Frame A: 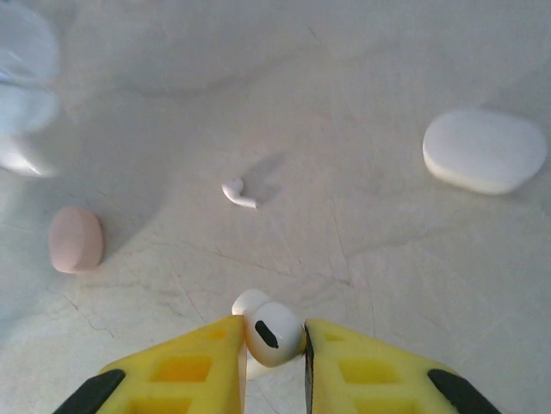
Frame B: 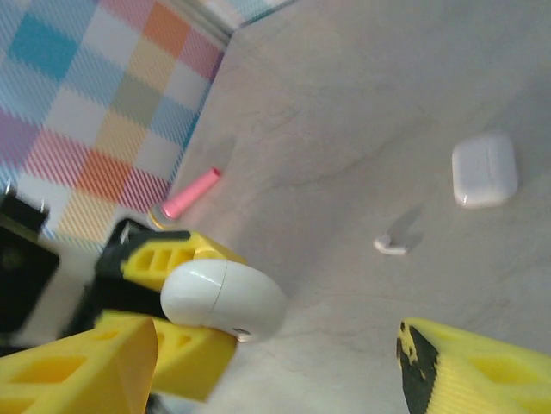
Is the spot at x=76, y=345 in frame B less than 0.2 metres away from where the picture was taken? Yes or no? Yes
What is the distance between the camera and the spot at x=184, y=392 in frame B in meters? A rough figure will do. Roughly 0.13 metres from the viewpoint.
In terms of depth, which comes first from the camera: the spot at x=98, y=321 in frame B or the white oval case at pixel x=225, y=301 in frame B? The closer one is the white oval case at pixel x=225, y=301 in frame B.
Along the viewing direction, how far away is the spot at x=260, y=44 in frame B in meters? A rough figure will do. 0.66 metres or so.
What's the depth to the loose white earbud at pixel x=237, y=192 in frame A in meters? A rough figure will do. The camera is 0.26 metres from the loose white earbud at pixel x=237, y=192 in frame A.
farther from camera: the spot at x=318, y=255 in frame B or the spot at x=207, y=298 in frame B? The spot at x=318, y=255 in frame B lies farther out.
